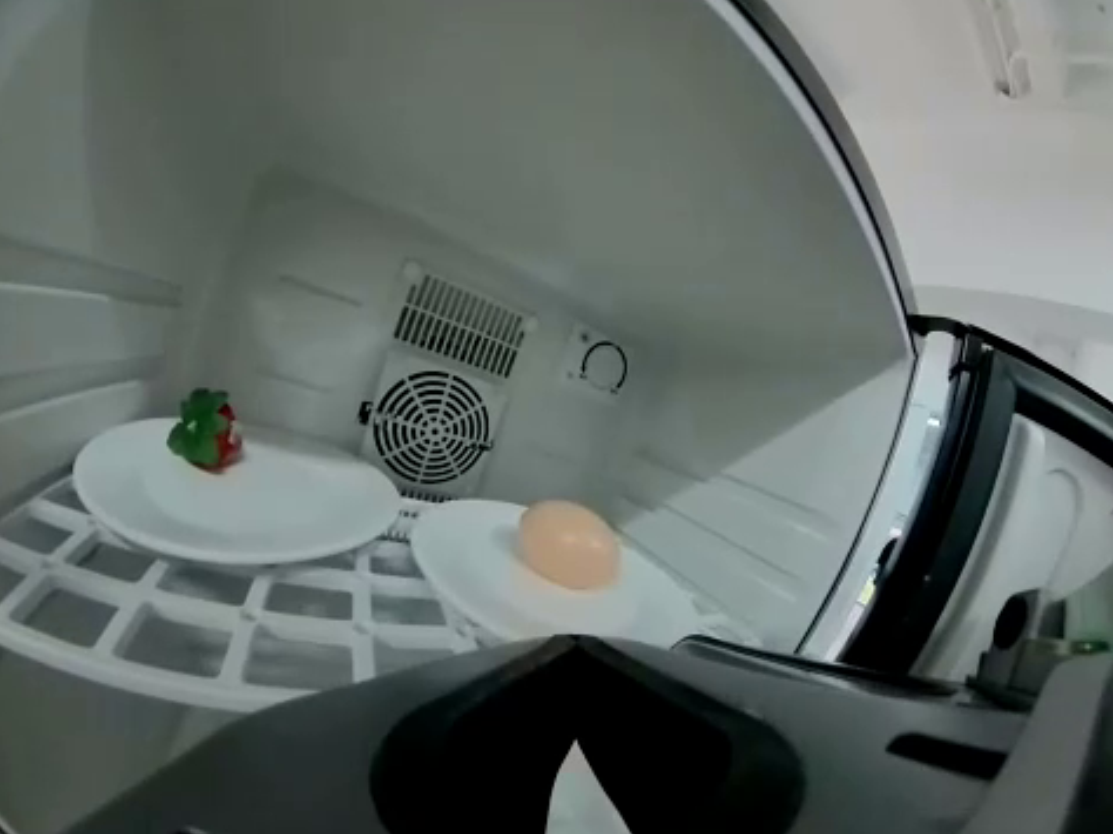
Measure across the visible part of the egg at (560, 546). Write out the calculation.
Physical size ≈ 5.0 cm
Opposite edges: (517, 546), (618, 546)
Size in pixels = 618 − 517 = 101 px
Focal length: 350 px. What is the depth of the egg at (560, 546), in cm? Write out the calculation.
Distance = focal length × physical size / size in pixels = 350 × 5.0 / 101 = 17.3 cm
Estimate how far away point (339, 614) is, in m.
0.099
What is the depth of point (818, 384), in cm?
19.3
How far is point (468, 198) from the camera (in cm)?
15.6
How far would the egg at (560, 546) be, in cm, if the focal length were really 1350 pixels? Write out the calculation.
Distance = focal length × physical size / size in pixels = 1350 × 5.0 / 101 = 66.8 cm
